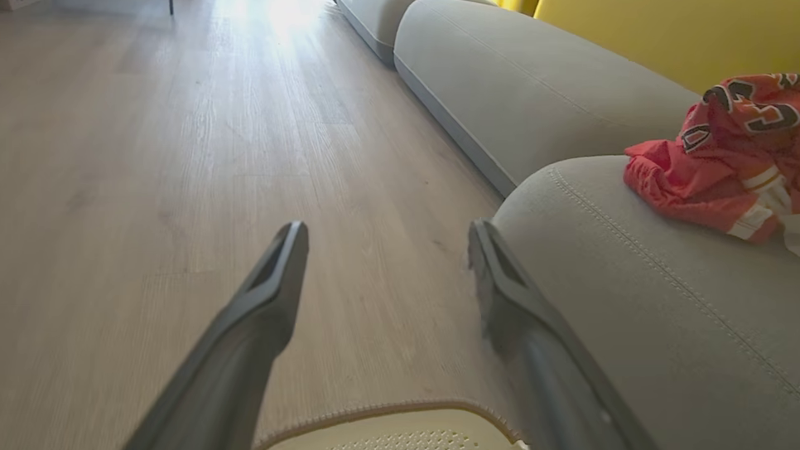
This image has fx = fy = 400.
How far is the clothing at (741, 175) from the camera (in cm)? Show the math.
Real span ≈ 16.7 cm
Edge pixels: (724, 233), (772, 73)
Span in pixels = √((772 - 724)² + (233 - 73)²) = 167 px
Distance = focal length · real span / span in pixels = 400 · 16.7 / 167 = 40.0 cm
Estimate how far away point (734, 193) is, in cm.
41.4
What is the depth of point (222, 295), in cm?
68.7
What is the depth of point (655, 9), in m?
1.286
